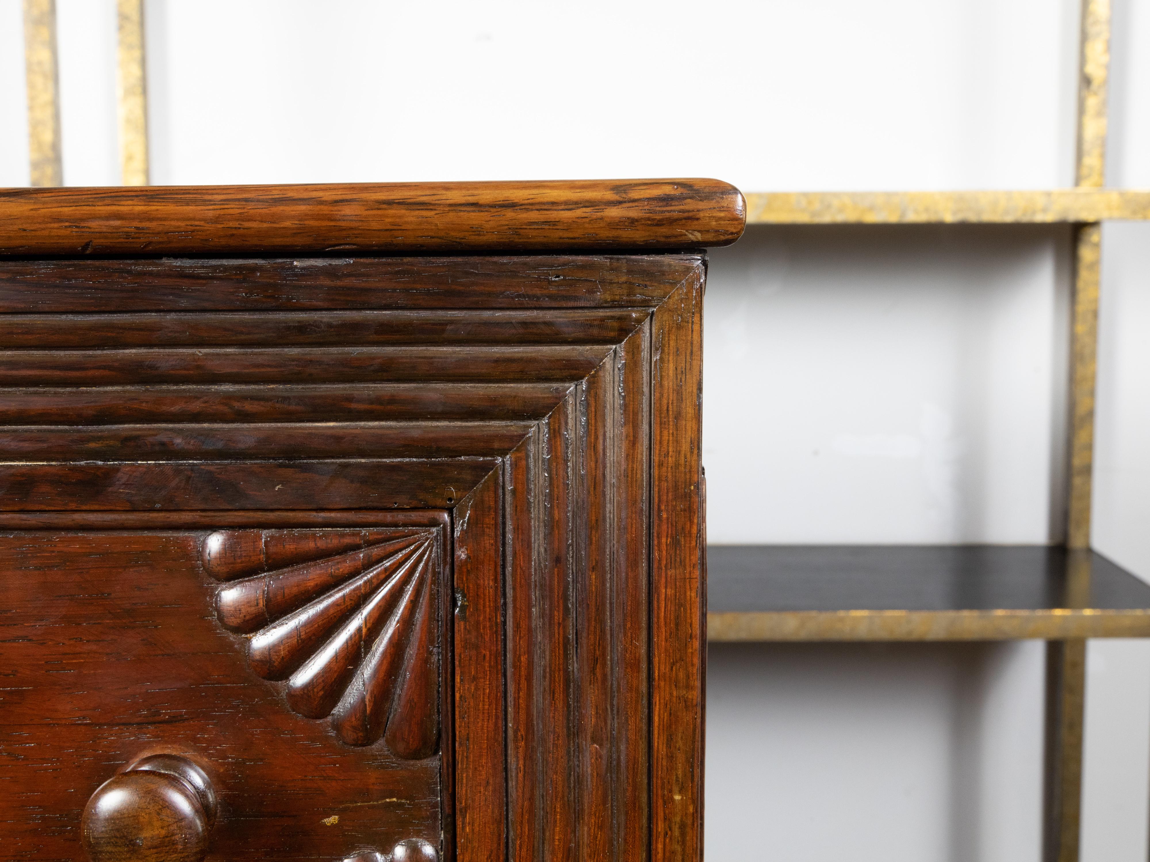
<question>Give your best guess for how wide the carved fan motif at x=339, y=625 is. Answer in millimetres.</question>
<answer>My estimate is 69 millimetres.</answer>
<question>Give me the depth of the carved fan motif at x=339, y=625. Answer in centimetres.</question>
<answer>Maybe 34.7 centimetres.</answer>
